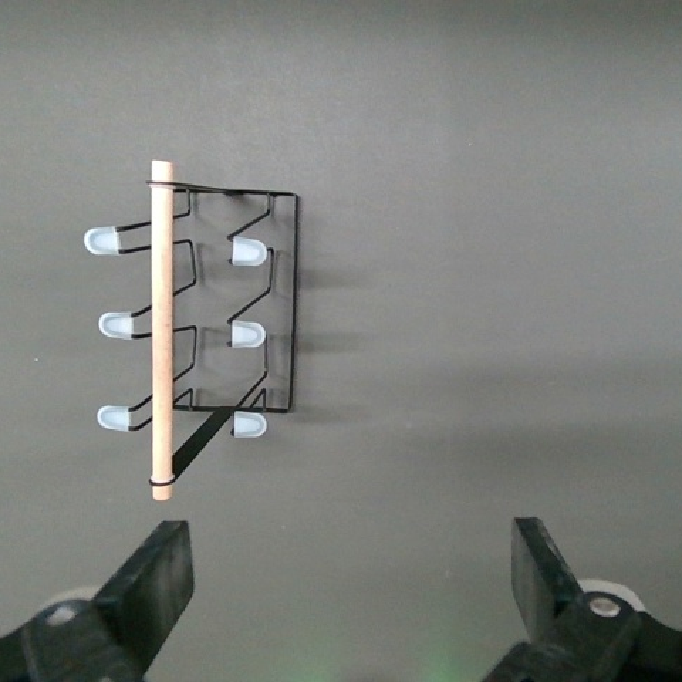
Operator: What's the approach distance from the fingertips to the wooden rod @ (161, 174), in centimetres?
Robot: Estimated 22.3 centimetres.
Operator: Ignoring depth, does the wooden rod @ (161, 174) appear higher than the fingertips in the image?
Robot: Yes.
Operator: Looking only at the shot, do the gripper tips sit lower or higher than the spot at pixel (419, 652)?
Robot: In the shot, the gripper tips appear higher than the spot at pixel (419, 652).
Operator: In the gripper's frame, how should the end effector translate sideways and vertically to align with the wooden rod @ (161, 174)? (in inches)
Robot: The alignment correction needed for the wooden rod @ (161, 174) in the gripper frame is 5.7 inches left and 6.3 inches up.
